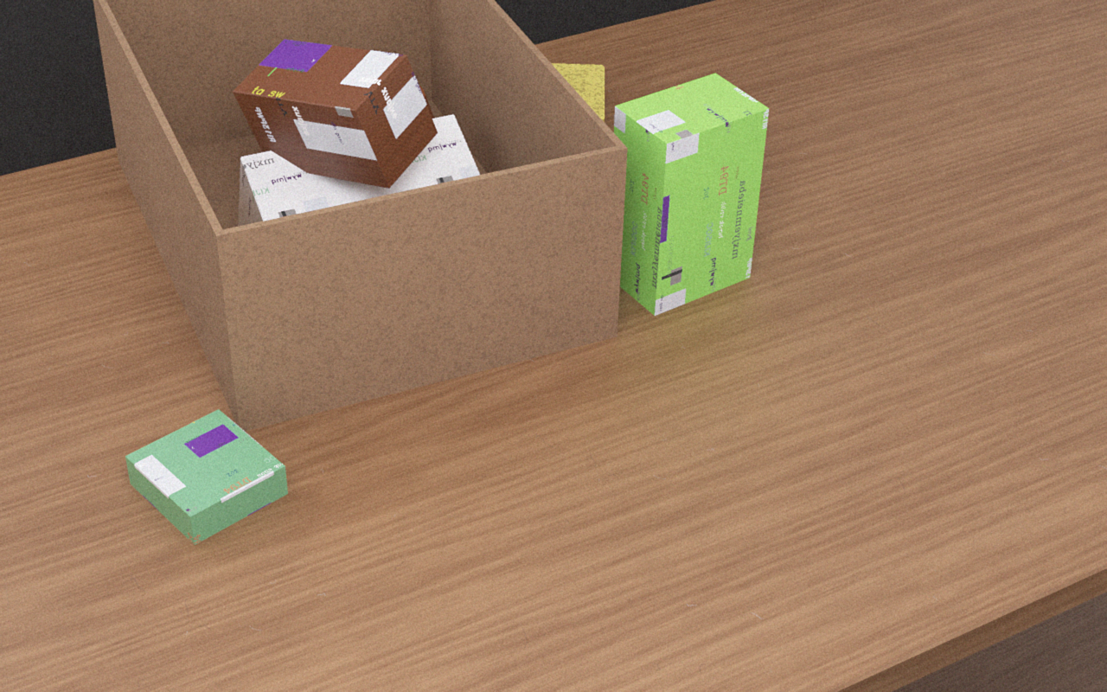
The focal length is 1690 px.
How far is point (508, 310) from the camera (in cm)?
125.5
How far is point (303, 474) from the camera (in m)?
1.183
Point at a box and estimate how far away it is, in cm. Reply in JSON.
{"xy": [337, 111], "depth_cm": 121.4}
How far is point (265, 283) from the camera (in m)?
1.151
